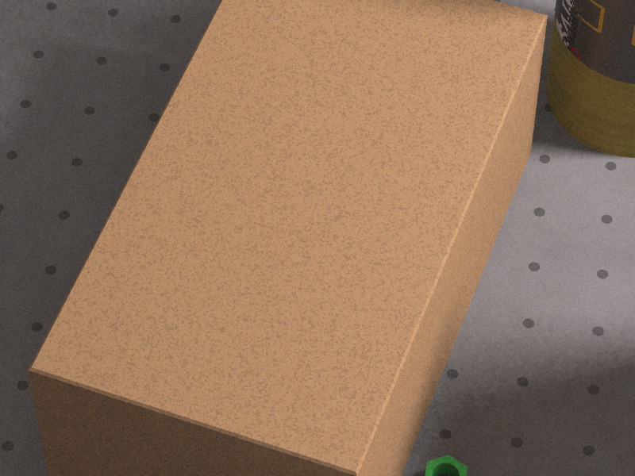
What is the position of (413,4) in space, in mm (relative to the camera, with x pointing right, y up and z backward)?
(31, 75, -760)

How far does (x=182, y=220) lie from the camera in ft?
2.329

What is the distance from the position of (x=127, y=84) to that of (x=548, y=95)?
0.149 metres

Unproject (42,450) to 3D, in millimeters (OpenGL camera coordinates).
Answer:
(-87, -68, -749)

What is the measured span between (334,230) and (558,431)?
0.106 meters

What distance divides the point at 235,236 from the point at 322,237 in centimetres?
2.6

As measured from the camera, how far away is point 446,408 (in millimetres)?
758

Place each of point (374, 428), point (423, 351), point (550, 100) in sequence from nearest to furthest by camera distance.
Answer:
point (374, 428)
point (423, 351)
point (550, 100)

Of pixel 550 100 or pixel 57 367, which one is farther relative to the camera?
pixel 550 100

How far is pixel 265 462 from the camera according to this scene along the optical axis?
2.207ft

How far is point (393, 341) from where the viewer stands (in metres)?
0.685

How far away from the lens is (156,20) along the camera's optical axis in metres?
0.853

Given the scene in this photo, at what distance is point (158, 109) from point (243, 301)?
154mm

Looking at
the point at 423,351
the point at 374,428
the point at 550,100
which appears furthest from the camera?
the point at 550,100

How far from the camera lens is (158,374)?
26.70 inches

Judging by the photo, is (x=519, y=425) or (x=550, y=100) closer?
(x=519, y=425)

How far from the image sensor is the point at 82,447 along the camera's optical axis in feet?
2.317

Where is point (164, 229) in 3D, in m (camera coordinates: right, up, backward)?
(-0.046, 0.003, -0.708)

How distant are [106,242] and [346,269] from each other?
0.237 ft

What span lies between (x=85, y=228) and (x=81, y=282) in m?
0.104

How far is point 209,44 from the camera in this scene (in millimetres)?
750

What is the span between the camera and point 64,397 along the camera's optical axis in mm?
685
